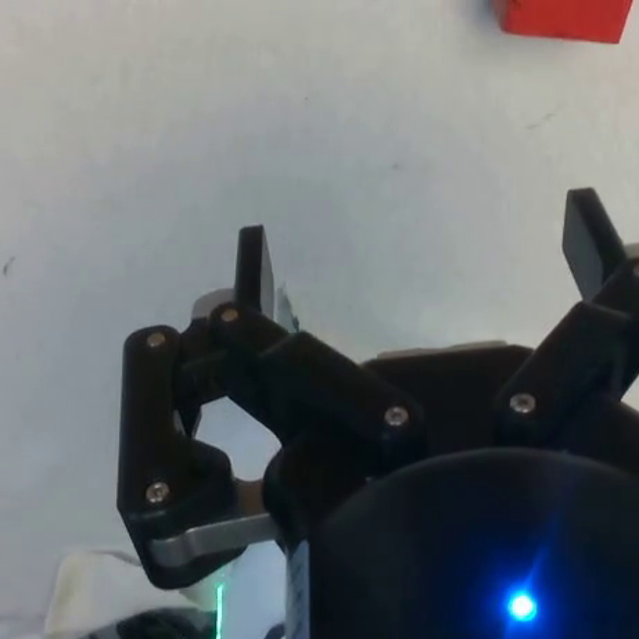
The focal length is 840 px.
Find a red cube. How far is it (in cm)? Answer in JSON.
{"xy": [567, 24], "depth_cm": 33.0}
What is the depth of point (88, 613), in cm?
70.1
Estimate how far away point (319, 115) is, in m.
0.41
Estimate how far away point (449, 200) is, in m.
0.45
